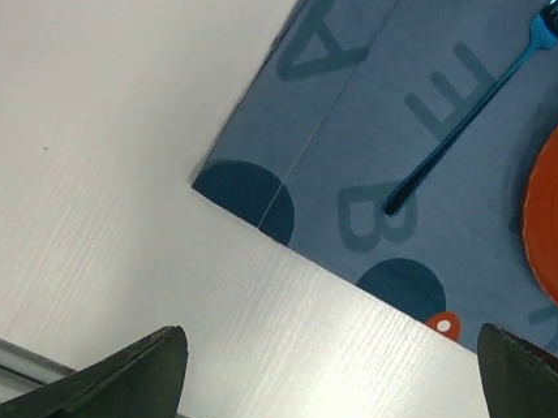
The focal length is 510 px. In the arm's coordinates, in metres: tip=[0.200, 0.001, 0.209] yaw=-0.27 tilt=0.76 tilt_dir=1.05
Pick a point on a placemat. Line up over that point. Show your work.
Placemat: pixel (391, 44)
Spot straight below the gripper: (267, 260)
Offset right in the picture ≈ 0.083 m
Offset up in the picture ≈ 0.139 m
Picture right, in the arm's axes = (cos(yaw), sin(yaw)) = (cos(-0.27), sin(-0.27)) = (0.964, -0.267)
Picture up, in the arm's axes = (-sin(yaw), cos(yaw)) = (0.267, 0.964)
Move = offset right * picture right + offset up * picture up = 0.083 * (0.964, -0.267) + 0.139 * (0.267, 0.964) = (0.117, 0.112) m
Goal = tip + move = (0.200, 0.001) + (0.117, 0.112) = (0.317, 0.113) m
Distance to move = sqrt(0.117^2 + 0.112^2) = 0.162 m
Lined up already (within 0.02 m)? 0.162 >= 0.02, so no
